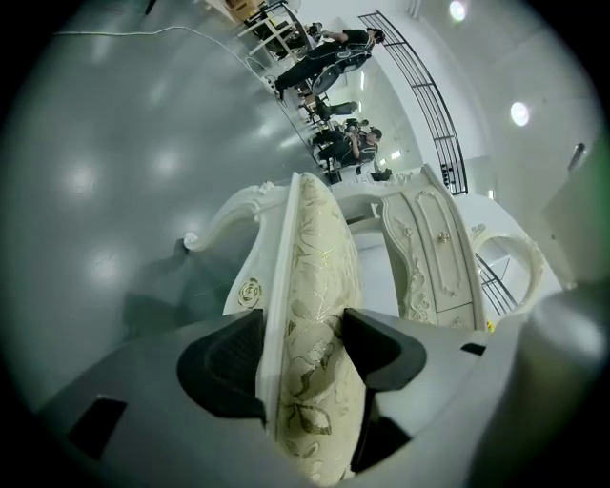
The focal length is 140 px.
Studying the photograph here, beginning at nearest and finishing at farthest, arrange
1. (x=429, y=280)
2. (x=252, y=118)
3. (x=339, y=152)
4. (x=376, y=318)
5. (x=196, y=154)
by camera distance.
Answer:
(x=376, y=318) → (x=429, y=280) → (x=196, y=154) → (x=252, y=118) → (x=339, y=152)

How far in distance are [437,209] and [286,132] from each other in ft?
5.233

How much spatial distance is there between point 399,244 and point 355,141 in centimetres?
226.9

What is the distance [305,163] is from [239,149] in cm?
112.4

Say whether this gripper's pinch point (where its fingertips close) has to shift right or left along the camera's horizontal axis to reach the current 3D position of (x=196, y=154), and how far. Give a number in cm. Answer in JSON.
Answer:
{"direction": "left", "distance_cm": 42.0}

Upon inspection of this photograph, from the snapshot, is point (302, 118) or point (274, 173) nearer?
point (274, 173)

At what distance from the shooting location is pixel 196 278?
1.184ft

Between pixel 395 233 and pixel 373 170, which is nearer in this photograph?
pixel 395 233

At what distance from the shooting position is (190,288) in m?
0.339

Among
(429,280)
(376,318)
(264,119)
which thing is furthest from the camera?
(264,119)

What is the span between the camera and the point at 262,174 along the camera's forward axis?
0.796m

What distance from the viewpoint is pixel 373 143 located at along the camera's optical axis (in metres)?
1.967

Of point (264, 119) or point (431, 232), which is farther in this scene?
point (264, 119)

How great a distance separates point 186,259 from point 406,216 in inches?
26.41

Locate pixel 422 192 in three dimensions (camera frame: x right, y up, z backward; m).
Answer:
(0.385, 0.164, -0.379)

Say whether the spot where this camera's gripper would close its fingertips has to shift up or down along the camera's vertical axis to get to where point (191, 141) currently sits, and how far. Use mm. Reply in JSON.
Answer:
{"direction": "up", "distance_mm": 445}

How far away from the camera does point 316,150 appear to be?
2268 mm

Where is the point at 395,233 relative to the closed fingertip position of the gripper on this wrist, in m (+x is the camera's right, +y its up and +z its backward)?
(0.269, 0.079, -0.289)

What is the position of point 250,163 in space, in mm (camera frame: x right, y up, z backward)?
(-296, 435, -710)

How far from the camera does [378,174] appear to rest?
190.5cm

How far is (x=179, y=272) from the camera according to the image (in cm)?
32.4

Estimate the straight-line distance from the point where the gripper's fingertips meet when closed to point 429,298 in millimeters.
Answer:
411

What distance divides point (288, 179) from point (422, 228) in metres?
0.981

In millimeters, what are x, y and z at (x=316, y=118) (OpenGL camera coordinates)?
(308, 2998, -2860)

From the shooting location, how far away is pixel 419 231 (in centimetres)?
36.1

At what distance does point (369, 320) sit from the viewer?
65mm

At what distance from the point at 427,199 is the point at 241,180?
0.754 metres
